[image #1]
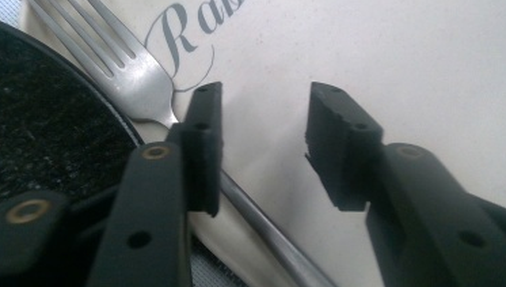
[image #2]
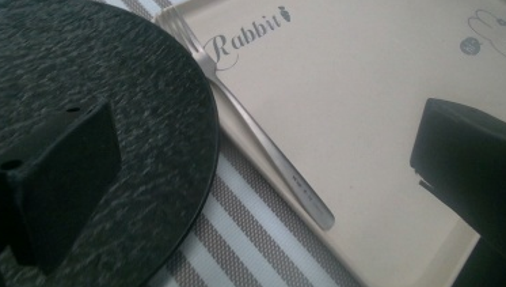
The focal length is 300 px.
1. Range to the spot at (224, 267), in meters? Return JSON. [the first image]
{"answer_m": 0.121}
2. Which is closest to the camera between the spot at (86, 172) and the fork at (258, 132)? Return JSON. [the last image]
{"answer": "spot at (86, 172)"}
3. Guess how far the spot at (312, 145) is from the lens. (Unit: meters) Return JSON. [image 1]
{"answer_m": 0.103}
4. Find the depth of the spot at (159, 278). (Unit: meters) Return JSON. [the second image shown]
{"answer_m": 0.158}
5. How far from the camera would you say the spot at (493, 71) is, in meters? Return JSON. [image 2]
{"answer_m": 0.284}
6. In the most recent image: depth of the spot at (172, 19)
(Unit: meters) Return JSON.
{"answer_m": 0.225}
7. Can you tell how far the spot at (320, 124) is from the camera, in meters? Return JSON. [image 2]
{"answer_m": 0.217}
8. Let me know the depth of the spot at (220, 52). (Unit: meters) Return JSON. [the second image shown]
{"answer_m": 0.232}
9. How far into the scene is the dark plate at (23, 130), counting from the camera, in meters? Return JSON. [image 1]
{"answer_m": 0.100}
